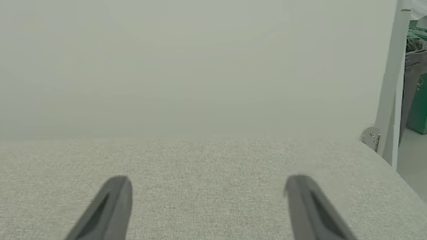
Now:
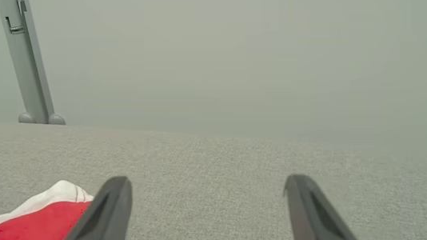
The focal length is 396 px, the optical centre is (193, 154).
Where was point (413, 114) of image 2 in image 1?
[276, 103]
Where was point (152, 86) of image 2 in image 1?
[39, 98]
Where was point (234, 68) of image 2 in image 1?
[117, 74]
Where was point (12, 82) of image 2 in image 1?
out of view
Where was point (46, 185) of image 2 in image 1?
out of view
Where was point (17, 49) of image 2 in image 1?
out of view
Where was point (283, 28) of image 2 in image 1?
[156, 35]
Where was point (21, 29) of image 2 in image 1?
out of view
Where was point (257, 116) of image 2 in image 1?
[144, 117]
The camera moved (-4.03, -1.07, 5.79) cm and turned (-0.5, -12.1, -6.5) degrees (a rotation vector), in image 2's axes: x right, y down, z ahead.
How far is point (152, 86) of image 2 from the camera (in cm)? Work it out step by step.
Same point in image 1: (39, 98)
Lens distortion: small
Corrected for the turn = (39, 98) rotated by (0.5, 12.1, 6.5) degrees = (136, 86)
Shift in x = 136 − 152 = -16 px
Pixels from centre = 136 − 193 = -57 px
Depth = (focal length × move right − pixels from centre × move ahead) ÷ shift = (396 × (-4.03) − (-57) × 5.79) ÷ (-16) = (-1595.88 − (-330.03)) ÷ (-16) = -1265.85 ÷ (-16) = 79.1 cm
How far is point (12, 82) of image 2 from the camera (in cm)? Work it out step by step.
Same point in image 1: out of view, so can't triangulate
Estimated depth ≈ 86.3 cm
